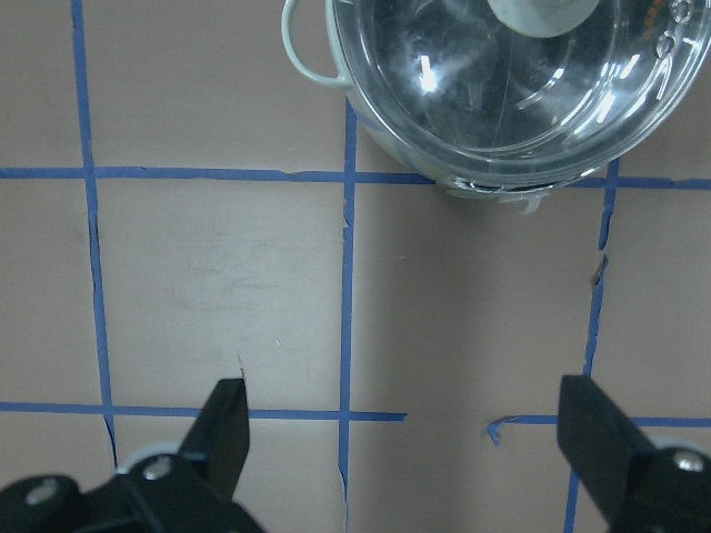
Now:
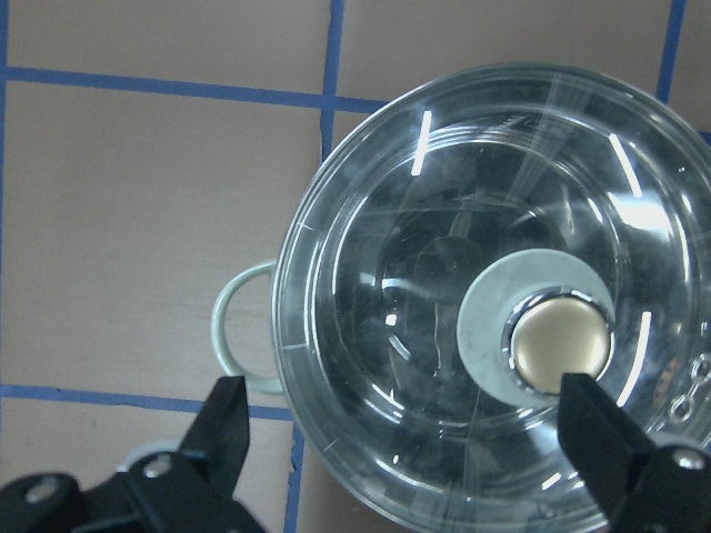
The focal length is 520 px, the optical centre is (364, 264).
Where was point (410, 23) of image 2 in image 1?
out of view
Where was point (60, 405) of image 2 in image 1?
[148, 184]
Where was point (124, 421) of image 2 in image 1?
[202, 194]
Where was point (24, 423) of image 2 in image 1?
[120, 202]
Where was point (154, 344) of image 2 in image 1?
[223, 125]
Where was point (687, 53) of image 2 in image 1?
out of view
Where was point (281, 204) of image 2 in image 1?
out of view
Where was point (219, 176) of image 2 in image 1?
out of view
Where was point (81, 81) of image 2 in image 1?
out of view
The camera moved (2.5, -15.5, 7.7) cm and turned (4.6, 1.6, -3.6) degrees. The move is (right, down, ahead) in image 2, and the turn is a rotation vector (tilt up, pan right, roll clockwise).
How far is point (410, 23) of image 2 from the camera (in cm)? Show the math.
Match in image 1: out of view, so can't triangulate
Estimated depth ≈ 36.7 cm
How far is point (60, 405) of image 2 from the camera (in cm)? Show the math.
Match in image 1: (148, 184)
Lens distortion: small
Without the rotation = (148, 184) rotated by (-4.6, -1.6, 3.6) degrees = (137, 212)
Parallax in y = 212 - 405 = -193 px
Pixels from centre = 212 - 264 = -52 px
Depth = (focal length * move down - pixels from centre * move ahead) / parallax = (520 * (-15.5) - (-52) * 7.7) / (-193) = (-8060 - (-400.4)) / (-193) = -7659.6 / (-193) = 39.7 cm
